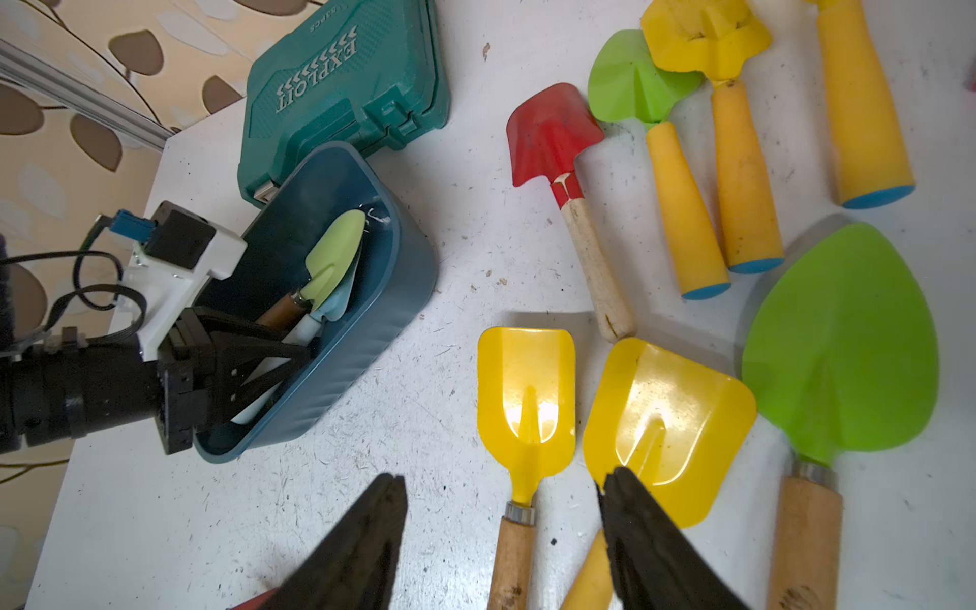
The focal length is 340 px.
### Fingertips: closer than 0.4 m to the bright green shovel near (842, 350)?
yes

